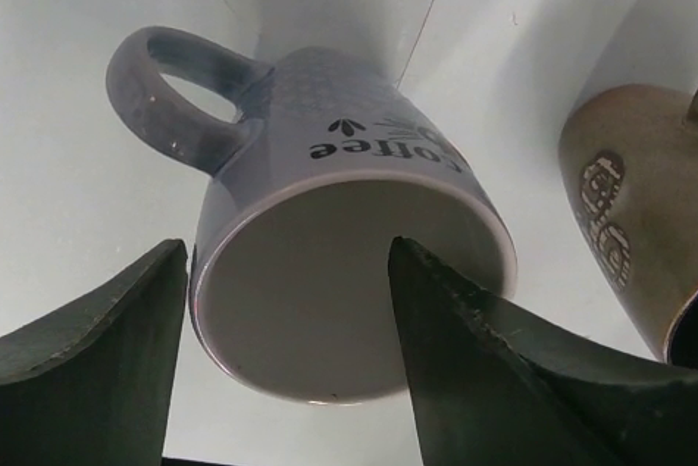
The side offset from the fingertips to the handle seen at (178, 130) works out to 0.9 inches to the left.
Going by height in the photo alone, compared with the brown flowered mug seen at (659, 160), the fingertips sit lower.
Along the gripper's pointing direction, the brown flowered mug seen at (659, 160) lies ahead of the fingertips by 0.8 inches.
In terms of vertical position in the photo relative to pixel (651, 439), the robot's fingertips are further up.
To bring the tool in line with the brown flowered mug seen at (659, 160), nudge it right.
